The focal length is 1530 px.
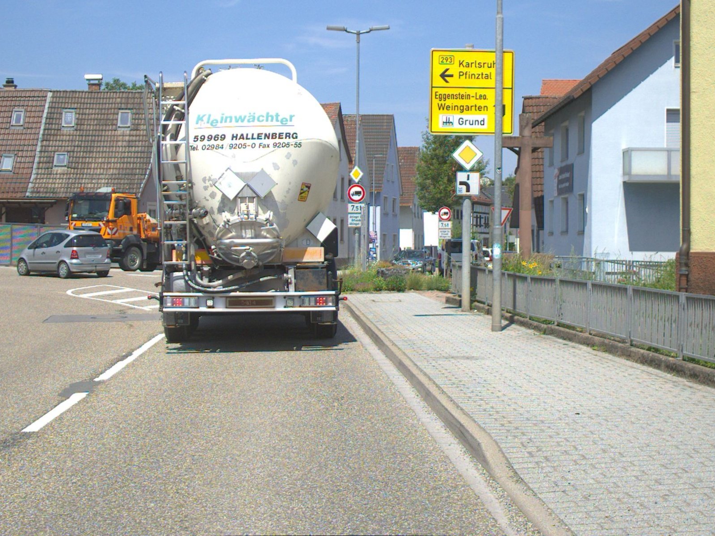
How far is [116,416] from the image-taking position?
13166mm

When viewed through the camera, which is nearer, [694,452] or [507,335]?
[694,452]

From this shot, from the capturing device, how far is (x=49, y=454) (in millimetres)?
10867

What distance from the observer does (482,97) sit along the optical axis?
2706 centimetres

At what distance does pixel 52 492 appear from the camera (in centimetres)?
920

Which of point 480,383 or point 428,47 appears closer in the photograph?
point 480,383

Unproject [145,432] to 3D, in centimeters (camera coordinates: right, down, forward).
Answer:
(-169, 130, 1214)

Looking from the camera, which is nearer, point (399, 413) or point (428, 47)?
point (399, 413)

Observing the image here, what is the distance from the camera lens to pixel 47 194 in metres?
69.6

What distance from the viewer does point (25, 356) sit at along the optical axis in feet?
66.7

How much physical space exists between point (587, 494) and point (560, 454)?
1.21m

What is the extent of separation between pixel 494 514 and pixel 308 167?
11548 millimetres

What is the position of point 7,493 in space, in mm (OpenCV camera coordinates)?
(-2102, 1343, 9157)

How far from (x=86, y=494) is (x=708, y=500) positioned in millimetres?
3633

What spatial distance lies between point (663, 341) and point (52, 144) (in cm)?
5861

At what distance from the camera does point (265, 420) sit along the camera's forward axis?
507 inches

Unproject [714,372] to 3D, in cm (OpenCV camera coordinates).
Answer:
(327, 96, 1410)

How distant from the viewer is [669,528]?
25.6 ft

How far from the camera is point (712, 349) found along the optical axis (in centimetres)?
1447

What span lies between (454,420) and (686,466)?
3153 millimetres

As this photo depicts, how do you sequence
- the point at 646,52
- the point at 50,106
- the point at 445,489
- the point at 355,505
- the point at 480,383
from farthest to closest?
the point at 50,106 > the point at 646,52 > the point at 480,383 > the point at 445,489 > the point at 355,505

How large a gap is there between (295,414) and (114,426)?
5.37ft

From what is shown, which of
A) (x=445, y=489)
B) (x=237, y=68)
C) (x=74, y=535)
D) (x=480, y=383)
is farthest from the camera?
(x=237, y=68)
